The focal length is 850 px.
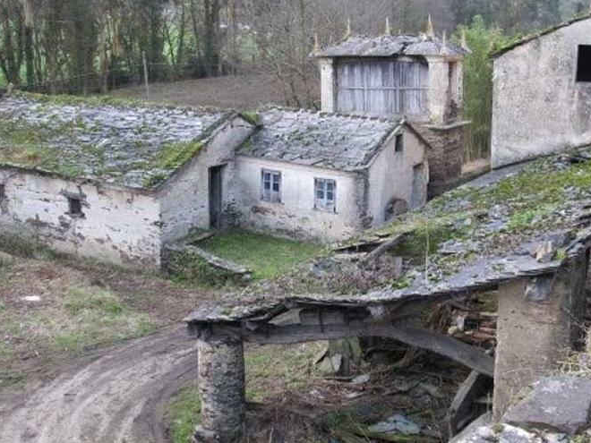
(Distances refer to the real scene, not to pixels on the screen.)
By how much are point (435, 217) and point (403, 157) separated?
10.4m

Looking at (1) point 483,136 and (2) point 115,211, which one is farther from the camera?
(1) point 483,136

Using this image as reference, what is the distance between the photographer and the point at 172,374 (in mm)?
15824

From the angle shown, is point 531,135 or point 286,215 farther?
point 286,215

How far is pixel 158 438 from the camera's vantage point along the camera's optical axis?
43.7 ft

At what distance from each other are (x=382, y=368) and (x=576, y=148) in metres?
7.72

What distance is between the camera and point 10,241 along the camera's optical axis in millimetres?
24105

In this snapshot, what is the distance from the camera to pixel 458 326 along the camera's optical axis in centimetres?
1337

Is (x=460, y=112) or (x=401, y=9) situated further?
(x=401, y=9)

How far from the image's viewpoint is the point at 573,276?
390 inches

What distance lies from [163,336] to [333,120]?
900cm

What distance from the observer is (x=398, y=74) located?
89.2ft

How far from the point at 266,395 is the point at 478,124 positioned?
21.2 metres

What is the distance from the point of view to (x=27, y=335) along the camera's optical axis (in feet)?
57.8

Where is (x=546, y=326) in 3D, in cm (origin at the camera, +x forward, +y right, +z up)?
(992, 294, -123)

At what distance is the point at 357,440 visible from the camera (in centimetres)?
1218

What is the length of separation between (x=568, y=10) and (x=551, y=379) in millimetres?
49840

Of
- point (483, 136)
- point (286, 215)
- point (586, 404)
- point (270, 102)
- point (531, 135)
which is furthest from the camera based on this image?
point (270, 102)

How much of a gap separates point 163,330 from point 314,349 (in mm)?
3909

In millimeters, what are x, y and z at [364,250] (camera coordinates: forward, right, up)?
(12530, 1022, -422)

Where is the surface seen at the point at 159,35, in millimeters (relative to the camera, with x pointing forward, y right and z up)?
(46361, -7332, 10075)

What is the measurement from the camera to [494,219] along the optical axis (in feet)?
40.5

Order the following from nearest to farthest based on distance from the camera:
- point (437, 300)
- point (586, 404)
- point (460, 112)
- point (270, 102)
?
point (586, 404), point (437, 300), point (460, 112), point (270, 102)
